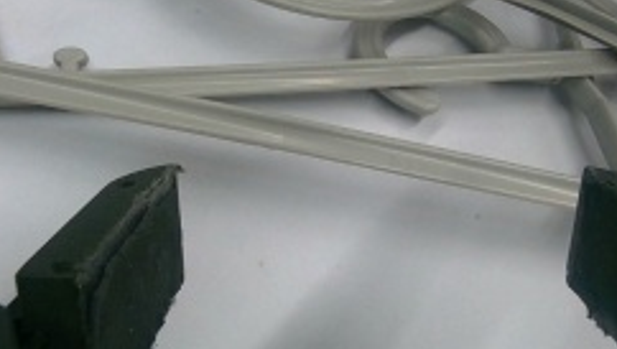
camera depth of the spot at pixel (x=574, y=138): 21.2 cm
camera depth of the spot at pixel (x=238, y=268): 15.9 cm
camera depth of the spot at pixel (x=508, y=136): 20.6 cm
